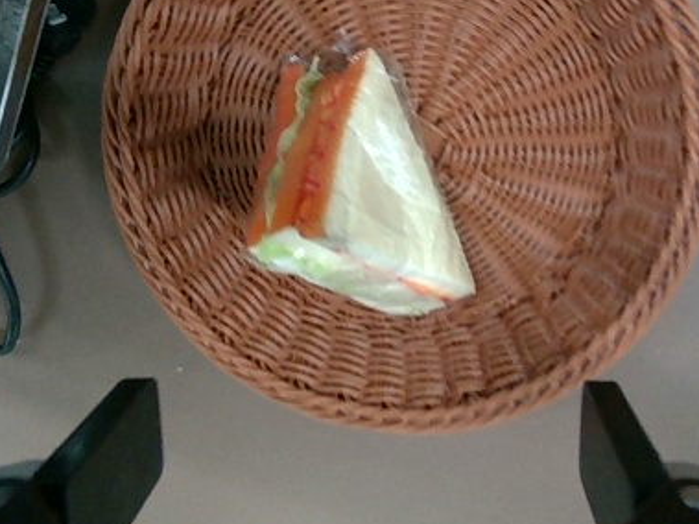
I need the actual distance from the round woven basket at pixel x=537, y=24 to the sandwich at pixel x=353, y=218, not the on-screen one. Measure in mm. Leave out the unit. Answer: 148
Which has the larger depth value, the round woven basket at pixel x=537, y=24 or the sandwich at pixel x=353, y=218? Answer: round woven basket
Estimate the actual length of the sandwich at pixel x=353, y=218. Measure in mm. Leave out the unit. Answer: 128
